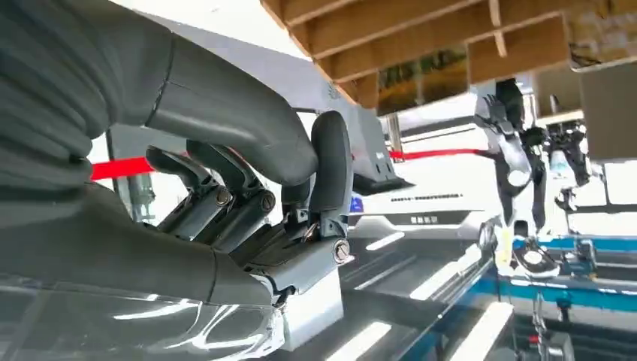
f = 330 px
Is the point near [421, 71] out past 0.3 m from the camera? True or false?
false
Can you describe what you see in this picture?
A dark grey robotic hand with jointed fingers reaches over a shiny dark surface in a bright workspace, with a wooden slatted structure above, red straps, and other robotic equipment in the background.
Estimate the distance between the camera and the point at [574, 272].
3.74 m
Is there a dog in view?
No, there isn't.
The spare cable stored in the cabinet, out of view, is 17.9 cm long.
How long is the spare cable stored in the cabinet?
17.9 cm
Say whether the point near [451, 34] sits closer to the lens than the point at [438, 194] does. True or false?
true
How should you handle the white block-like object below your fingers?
Grip it gently by its sides and keep it steady while moving it.
